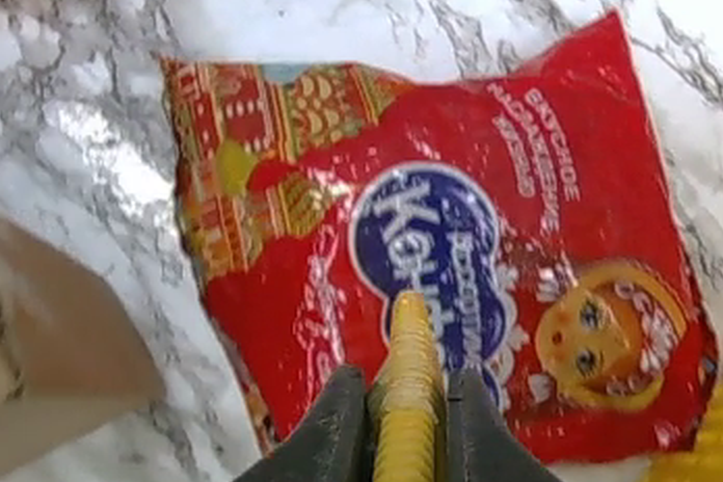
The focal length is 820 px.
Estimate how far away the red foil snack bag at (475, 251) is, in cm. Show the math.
Real size ≈ 20.5 cm
Edge pixels: (202, 280), (675, 231)
Apparent size = √((675 - 202)² + (280 - 231)²) = 476 px
Distance = focal length · real size / apparent size = 820 · 20.5 / 476 = 35.3 cm
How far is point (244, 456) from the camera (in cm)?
36.9
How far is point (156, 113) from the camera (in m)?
0.381
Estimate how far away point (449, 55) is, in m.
0.410
